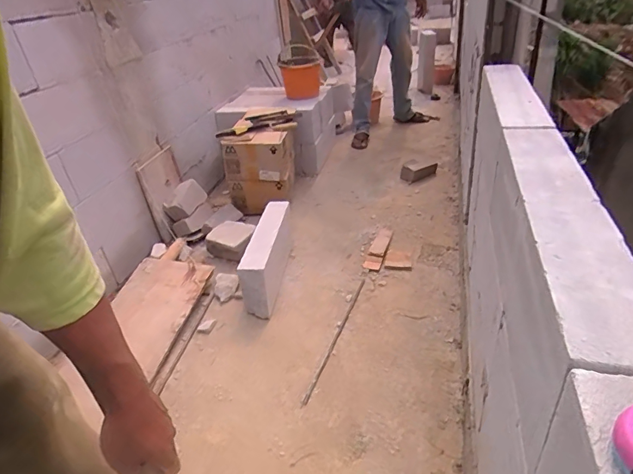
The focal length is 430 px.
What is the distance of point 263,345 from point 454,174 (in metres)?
1.815

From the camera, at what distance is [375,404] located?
1.294 meters

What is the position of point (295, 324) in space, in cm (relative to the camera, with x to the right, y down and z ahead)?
(-8.3, 34.4, 167.2)

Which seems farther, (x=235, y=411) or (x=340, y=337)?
(x=340, y=337)

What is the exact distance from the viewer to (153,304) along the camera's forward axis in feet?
5.547

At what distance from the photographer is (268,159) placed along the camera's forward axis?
7.283ft

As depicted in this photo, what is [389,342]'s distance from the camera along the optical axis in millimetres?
1535

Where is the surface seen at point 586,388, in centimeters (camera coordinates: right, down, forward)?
(21.7, 12.3, 34.4)

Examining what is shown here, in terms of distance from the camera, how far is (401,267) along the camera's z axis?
1896 millimetres

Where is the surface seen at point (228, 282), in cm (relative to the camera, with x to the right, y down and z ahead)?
(-37.7, 19.8, 184.1)

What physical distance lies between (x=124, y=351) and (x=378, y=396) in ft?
3.266

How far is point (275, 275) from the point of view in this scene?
190.7 cm

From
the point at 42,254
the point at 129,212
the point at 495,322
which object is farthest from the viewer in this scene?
the point at 129,212

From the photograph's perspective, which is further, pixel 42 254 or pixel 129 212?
pixel 129 212

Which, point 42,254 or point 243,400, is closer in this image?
point 42,254

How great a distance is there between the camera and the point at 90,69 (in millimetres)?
1671

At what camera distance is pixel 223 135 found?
7.464ft

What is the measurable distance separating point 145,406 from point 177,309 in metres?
1.238

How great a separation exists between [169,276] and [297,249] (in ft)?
1.952

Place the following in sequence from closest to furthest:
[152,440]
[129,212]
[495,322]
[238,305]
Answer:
[152,440], [495,322], [238,305], [129,212]

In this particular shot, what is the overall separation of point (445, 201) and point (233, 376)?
1551mm

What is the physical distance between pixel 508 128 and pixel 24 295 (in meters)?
0.864

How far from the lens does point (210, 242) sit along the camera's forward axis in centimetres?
204.8
